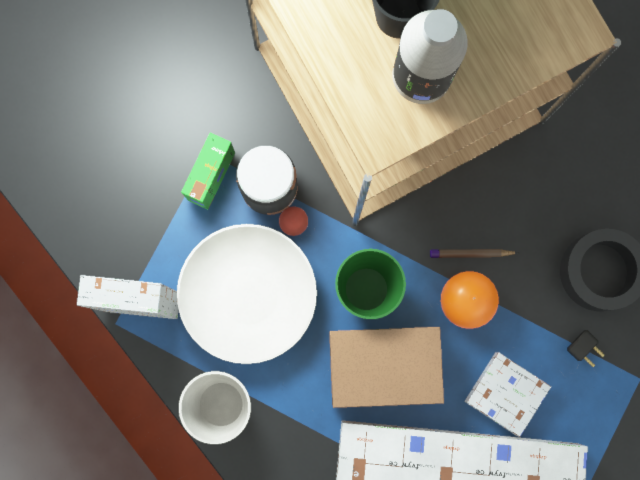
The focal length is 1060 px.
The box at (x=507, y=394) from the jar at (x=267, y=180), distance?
0.43 metres
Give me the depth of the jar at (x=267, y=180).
1.36 metres
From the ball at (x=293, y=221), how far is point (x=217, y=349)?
0.20 metres
